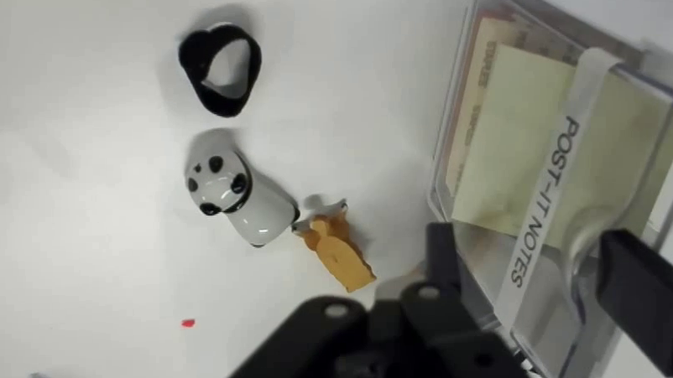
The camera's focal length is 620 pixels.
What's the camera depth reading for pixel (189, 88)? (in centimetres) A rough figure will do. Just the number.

25

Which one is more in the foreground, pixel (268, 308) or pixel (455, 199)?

pixel (455, 199)

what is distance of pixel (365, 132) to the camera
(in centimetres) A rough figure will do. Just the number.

28

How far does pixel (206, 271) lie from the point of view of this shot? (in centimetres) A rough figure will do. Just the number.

30

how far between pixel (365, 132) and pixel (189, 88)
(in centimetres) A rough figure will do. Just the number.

8

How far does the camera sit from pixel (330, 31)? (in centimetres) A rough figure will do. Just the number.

25

